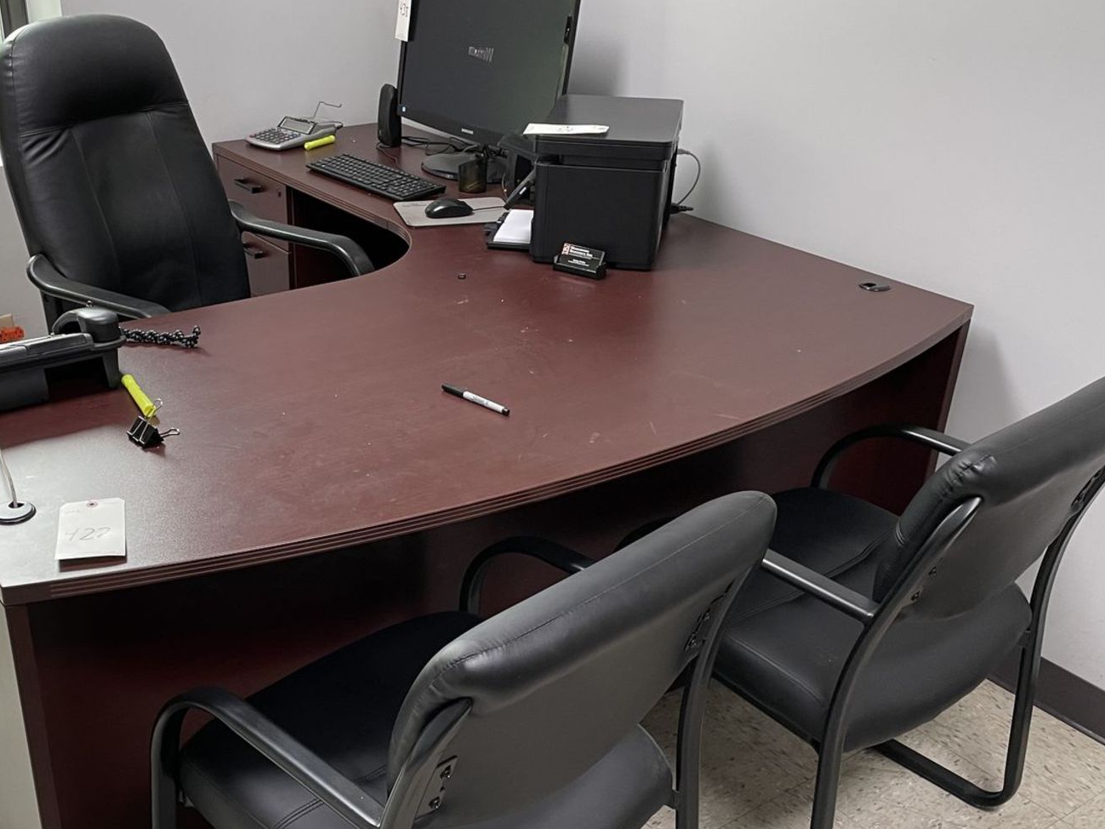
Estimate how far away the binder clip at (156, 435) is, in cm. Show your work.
Edge pixels: (135, 418), (179, 433)
Real size ~ 6.5 cm
Apparent size = sqrt((179 - 135)**2 + (433 - 418)**2) = 46 px
Focal length ~ 1200 px
Distance from the camera = focal length * real size / apparent size = 1200 * 6.5 / 46 = 169.6 cm
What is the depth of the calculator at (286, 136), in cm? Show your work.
Edge pixels: (247, 143), (335, 122)
Real size ~ 25.5 cm
Apparent size = sqrt((335 - 247)**2 + (143 - 122)**2) = 90 px
Distance from the camera = focal length * real size / apparent size = 1200 * 25.5 / 90 = 340.0 cm
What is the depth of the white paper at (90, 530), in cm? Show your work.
Edge pixels: (57, 530), (126, 530)
Real size ~ 8.2 cm
Apparent size = 126 - 57 = 69 px
Distance from the camera = focal length * real size / apparent size = 1200 * 8.2 / 69 = 142.6 cm
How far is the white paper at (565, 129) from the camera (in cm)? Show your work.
Edge pixels: (524, 129), (608, 131)
Real size ~ 16.3 cm
Apparent size = sqrt((608 - 524)**2 + (131 - 129)**2) = 84 px
Distance from the camera = focal length * real size / apparent size = 1200 * 16.3 / 84 = 232.9 cm
